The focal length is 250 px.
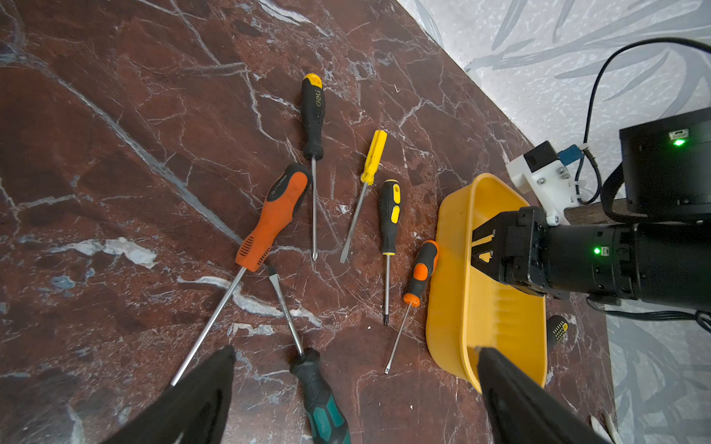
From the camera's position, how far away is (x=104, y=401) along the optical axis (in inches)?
6.29

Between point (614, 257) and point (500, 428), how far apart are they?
0.191 metres

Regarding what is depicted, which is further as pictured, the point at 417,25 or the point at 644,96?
the point at 644,96

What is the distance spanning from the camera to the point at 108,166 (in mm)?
183

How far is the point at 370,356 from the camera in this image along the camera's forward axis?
263 mm

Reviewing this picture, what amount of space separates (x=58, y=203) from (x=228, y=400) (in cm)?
18.3

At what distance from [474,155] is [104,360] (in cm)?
50.7

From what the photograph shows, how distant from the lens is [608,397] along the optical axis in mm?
530

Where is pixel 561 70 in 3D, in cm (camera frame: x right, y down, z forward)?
(39.4, -26.7, 46.9)

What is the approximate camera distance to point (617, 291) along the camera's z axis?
19.2 cm

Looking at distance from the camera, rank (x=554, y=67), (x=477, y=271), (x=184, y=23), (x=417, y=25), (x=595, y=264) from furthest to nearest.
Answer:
(x=554, y=67) > (x=417, y=25) > (x=477, y=271) > (x=184, y=23) > (x=595, y=264)

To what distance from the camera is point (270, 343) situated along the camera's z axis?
0.216 metres

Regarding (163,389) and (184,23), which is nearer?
(163,389)

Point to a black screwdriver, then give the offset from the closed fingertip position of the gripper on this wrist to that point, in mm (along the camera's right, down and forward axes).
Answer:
[311, 115], offset (-43, -152, 163)

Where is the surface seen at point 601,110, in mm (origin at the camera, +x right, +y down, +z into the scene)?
(511, -213, 511)

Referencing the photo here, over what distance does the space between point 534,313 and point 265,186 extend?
37.7cm

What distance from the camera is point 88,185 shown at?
0.175m

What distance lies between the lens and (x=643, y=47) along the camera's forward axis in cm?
41.3
